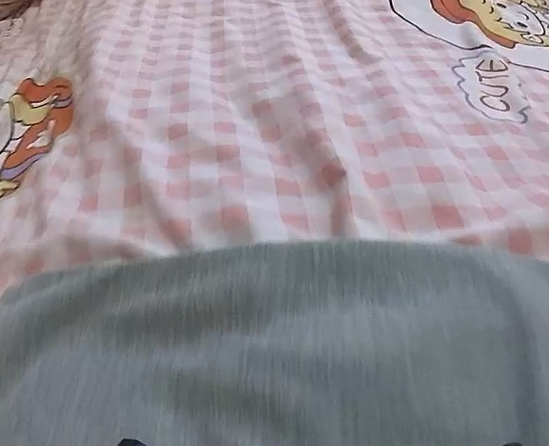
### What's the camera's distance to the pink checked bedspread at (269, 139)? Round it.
The camera is 30 cm from the pink checked bedspread at (269, 139).

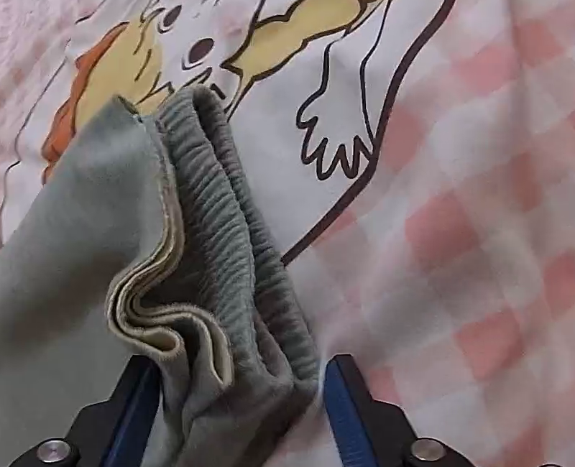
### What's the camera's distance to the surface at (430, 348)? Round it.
The camera is 11 cm from the surface at (430, 348).

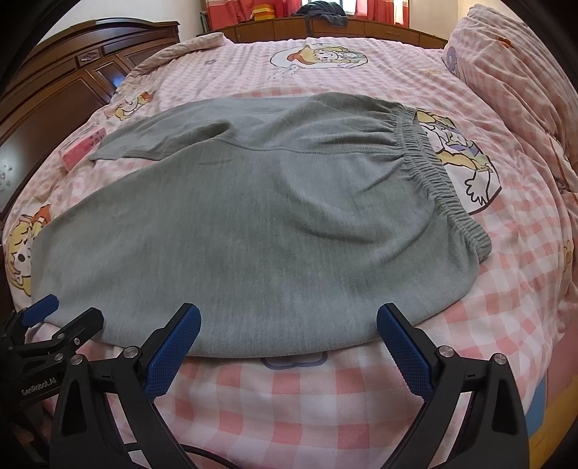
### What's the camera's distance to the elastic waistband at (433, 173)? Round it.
The camera is 17 cm from the elastic waistband at (433, 173).

